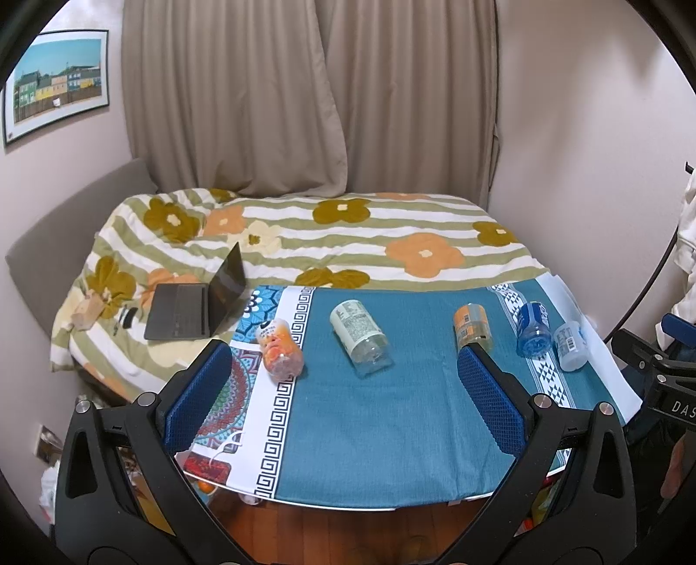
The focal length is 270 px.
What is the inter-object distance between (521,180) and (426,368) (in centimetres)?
121.8

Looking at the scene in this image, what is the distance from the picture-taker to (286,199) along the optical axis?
1.364 m

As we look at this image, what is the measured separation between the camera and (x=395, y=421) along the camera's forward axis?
1.043 feet

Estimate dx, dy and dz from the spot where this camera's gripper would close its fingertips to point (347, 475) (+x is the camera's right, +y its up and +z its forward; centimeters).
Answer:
(0.3, -22.2, 12.6)

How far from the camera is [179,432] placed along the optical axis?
0.199 feet

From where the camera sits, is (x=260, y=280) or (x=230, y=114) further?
(x=230, y=114)

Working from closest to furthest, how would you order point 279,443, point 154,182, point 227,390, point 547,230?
point 279,443 < point 227,390 < point 547,230 < point 154,182

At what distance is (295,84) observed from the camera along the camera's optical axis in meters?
1.100

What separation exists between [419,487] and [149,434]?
1.064 ft

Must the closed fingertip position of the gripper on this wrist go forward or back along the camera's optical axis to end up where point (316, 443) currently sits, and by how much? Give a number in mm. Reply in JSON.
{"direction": "forward", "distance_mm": 163}

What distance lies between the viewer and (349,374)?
1.267 ft

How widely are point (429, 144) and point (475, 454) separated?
1.515 m

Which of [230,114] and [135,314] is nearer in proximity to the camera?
[135,314]

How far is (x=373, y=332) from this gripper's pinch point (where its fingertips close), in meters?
0.257

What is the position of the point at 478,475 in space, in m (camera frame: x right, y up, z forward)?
(0.170, -0.268, 0.234)

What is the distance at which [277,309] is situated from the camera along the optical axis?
500mm

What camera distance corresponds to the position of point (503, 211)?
1319mm

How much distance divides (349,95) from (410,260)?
3.134 ft

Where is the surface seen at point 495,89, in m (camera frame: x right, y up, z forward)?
(0.864, 1.026, 1.119)

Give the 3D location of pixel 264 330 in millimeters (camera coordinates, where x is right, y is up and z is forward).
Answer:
(-123, -97, 387)

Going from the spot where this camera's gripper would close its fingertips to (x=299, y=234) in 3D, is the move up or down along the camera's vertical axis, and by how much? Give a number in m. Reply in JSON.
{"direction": "up", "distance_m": 0.173}

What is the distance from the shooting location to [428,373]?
0.379 metres

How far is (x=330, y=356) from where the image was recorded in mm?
414

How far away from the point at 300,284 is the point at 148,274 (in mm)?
617

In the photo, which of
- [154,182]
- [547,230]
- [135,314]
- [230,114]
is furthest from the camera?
[154,182]

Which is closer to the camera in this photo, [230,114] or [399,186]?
[230,114]

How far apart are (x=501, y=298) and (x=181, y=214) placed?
1.383 m
